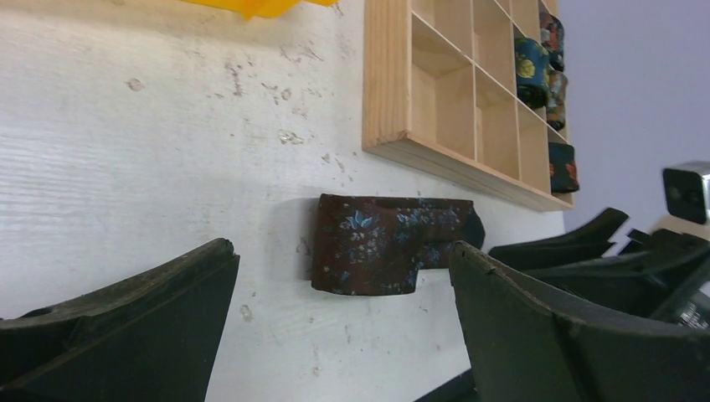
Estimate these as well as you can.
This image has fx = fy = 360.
What's the range from the camera to the fabric at pixel (531, 54)?
Options: 82.2 cm | 46.1 cm
46.1 cm
How long is the fabric at pixel (531, 54) at its longest point?
Options: 14.6 cm | 9.0 cm
9.0 cm
How far does the camera sit from the wooden tray?
Options: 21.6 cm | 12.2 cm | 6.9 cm | 38.4 cm
38.4 cm
